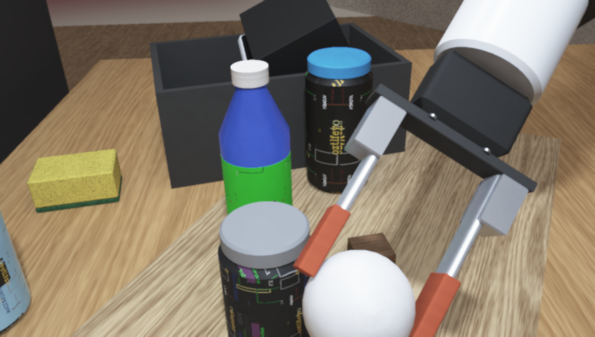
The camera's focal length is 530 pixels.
Query: Which one's further back, the ball @ x=358, y=298 or the sponge @ x=75, y=180?
1. the ball
2. the sponge
Result: 2
Query: Which one's further back, the jar @ x=263, y=270 or the bottle @ x=255, y=142?
1. the bottle
2. the jar
Result: 1
Query: Which one's further back, the point at x=204, y=154 or the point at x=420, y=282?
1. the point at x=204, y=154
2. the point at x=420, y=282
Result: 1
Query: Which one's further back, the point at x=137, y=305 or the point at x=122, y=61?
1. the point at x=137, y=305
2. the point at x=122, y=61
Result: 2
Query: Which one's further back, the point at x=547, y=17 or the point at x=179, y=232?
1. the point at x=179, y=232
2. the point at x=547, y=17
Result: 1
Query: What's the camera depth reading for the point at x=487, y=97?
1. 165 mm
2. 95 mm
3. 491 mm
4. 284 mm
Result: 4
Query: What is the distance between the jar @ x=263, y=270 and the bottle @ x=255, y=142, measured point to point?
1. 208 mm
2. 115 mm
Result: 2
